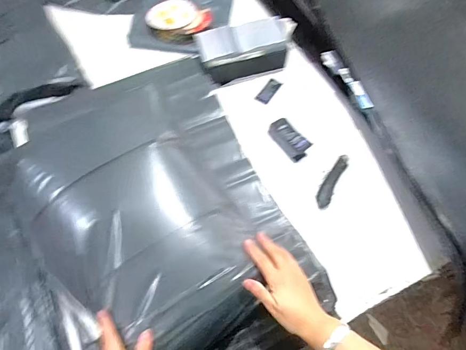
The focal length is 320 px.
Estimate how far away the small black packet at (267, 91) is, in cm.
81.7
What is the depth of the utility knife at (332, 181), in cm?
69.6
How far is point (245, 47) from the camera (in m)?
0.77
